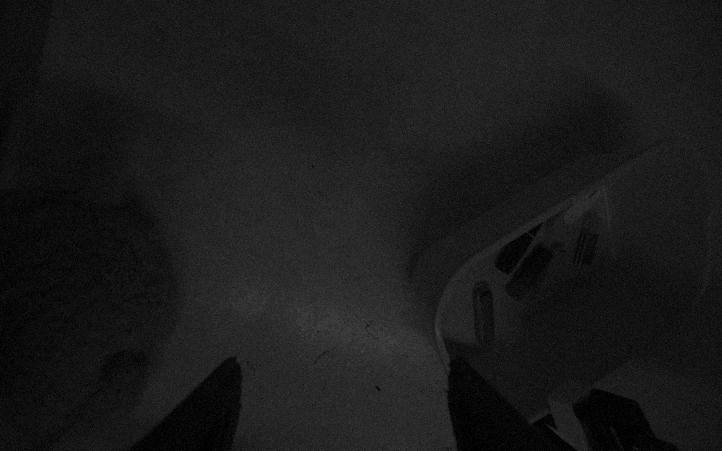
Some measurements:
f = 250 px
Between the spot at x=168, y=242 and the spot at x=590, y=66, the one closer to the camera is the spot at x=168, y=242.
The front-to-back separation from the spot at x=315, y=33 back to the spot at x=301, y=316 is 33 mm.
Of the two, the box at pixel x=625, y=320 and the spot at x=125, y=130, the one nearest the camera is the spot at x=125, y=130.
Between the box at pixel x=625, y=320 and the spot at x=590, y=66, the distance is 222 mm.
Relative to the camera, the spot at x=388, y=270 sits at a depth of 239 mm.
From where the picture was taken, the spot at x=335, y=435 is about 259 mm away.
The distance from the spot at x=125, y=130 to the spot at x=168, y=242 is 85 mm.
